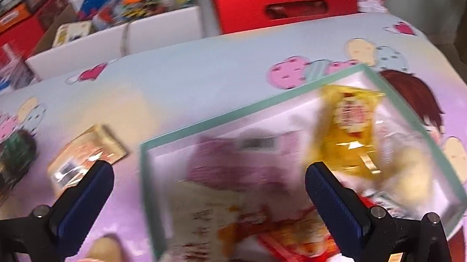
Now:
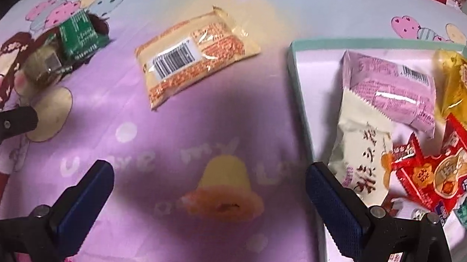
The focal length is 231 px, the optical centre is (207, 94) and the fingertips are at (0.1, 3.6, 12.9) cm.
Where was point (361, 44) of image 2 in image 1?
[213, 123]
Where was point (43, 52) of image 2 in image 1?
out of view
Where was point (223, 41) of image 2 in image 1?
[94, 154]
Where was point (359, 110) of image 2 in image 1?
[192, 195]
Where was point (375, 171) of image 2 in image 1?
[209, 244]
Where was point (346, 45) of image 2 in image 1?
[198, 129]
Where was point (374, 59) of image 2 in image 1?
[212, 142]
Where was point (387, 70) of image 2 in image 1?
[223, 150]
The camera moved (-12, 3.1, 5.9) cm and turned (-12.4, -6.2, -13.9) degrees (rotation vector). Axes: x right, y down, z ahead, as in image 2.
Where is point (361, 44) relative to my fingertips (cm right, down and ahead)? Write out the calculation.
In image 1: (213, 123)
Lens distortion: too large to triangulate
Estimated depth ≈ 18.4 cm
Right of the camera ≈ 15.0 cm
Down from the camera ≈ -4.9 cm
Offset = (right, down, depth) - fingertips = (15.0, -4.9, 18.4) - (0.1, 3.6, 12.9) = (14.9, -8.5, 5.5) cm
Between the fingers? no
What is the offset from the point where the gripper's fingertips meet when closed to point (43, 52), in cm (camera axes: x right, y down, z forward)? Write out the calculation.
In image 1: out of view, so can't triangulate
Estimated depth ≈ 22.6 cm
Right of the camera ≈ -19.9 cm
Down from the camera ≈ -5.1 cm
Offset = (right, down, depth) - fingertips = (-19.9, -5.1, 22.6) - (0.1, 3.6, 12.9) = (-20.0, -8.7, 9.7) cm
Between the fingers? no
